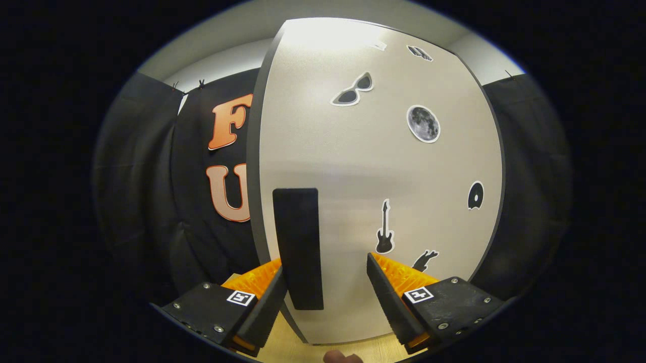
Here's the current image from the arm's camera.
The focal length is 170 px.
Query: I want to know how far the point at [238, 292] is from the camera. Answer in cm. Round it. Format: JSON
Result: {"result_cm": 7}
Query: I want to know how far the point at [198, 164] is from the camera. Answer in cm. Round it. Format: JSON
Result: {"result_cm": 60}
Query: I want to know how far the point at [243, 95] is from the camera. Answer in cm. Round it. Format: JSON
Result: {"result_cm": 57}
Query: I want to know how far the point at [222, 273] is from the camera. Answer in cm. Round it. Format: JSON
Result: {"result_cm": 66}
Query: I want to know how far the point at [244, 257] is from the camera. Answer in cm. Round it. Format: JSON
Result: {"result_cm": 63}
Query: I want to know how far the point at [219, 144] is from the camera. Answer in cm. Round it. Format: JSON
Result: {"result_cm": 59}
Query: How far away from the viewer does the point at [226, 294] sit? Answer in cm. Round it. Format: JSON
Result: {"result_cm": 6}
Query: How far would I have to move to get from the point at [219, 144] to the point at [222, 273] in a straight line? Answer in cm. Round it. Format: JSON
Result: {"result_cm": 77}
